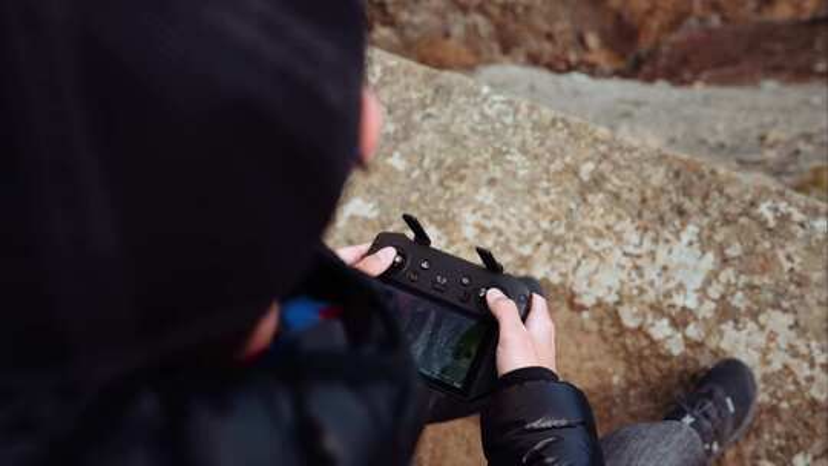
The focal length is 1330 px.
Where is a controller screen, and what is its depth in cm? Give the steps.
Position in the image: (440, 338)
Opposite edges: (396, 288), (468, 374)
Span in the image = sqrt((468 - 396)^2 + (374 - 288)^2) = 112 px
Physical span ≈ 12.0 cm
Depth = focal length * physical span / span in the image = 1330 * 12.0 / 112 = 142.5 cm
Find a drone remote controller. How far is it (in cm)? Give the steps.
Position in the image: (448, 310)
Opposite edges: (405, 215), (486, 393)
Span in the image = sqrt((486 - 405)^2 + (393 - 215)^2) = 196 px
Physical span ≈ 21.1 cm
Depth = focal length * physical span / span in the image = 1330 * 21.1 / 196 = 143.2 cm
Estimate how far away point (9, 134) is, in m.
0.863
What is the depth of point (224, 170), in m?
0.900
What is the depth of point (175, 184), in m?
0.889
